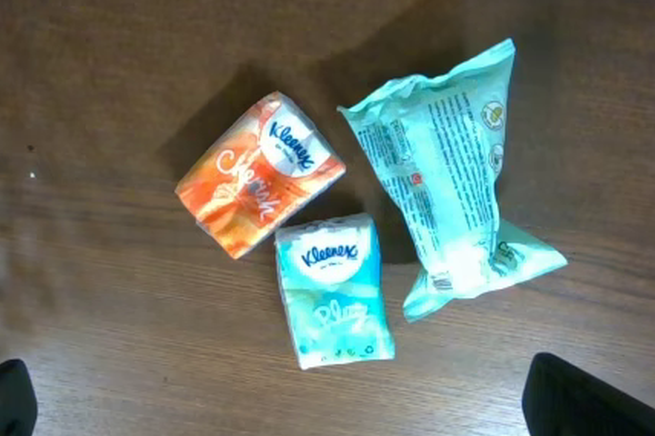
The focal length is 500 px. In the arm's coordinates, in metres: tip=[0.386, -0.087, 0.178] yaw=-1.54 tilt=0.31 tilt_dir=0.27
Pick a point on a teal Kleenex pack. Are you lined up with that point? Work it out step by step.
Teal Kleenex pack: at (328, 251)
Going straight down, the gripper lands at: (305, 225)
Offset right in the picture ≈ 0.012 m
Offset up in the picture ≈ -0.012 m
Picture right, in the arm's axes = (cos(yaw), sin(yaw)) = (cos(-1.54), sin(-1.54)) = (0.031, -1.000)
Picture up, in the arm's axes = (-sin(yaw), cos(yaw)) = (1.000, 0.031)
Move = offset right * picture right + offset up * picture up = 0.012 * (0.031, -1.000) + (-0.012) * (1.000, 0.031) = (-0.012, -0.012) m
Target = tip + move = (0.386, -0.087) + (-0.012, -0.012) = (0.374, -0.099) m
Distance to move = sqrt((-0.012)^2 + (-0.012)^2) = 0.017 m
Lined up (within 0.02 m)? 0.017 < 0.02, so yes
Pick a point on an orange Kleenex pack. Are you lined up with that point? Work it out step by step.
Orange Kleenex pack: at (270, 164)
Going straight down, the gripper lands at: (305, 225)
Offset right in the picture ≈ -0.018 m
Offset up in the picture ≈ 0.031 m
Picture right, in the arm's axes = (cos(yaw), sin(yaw)) = (cos(-1.54), sin(-1.54)) = (0.031, -1.000)
Picture up, in the arm's axes = (-sin(yaw), cos(yaw)) = (1.000, 0.031)
Move = offset right * picture right + offset up * picture up = -0.018 * (0.031, -1.000) + 0.031 * (1.000, 0.031) = (0.030, 0.019) m
Target = tip + move = (0.386, -0.087) + (0.030, 0.019) = (0.416, -0.068) m
Distance to move = sqrt(0.030^2 + 0.019^2) = 0.036 m
Lined up (within 0.02 m)? 0.036 >= 0.02, so no
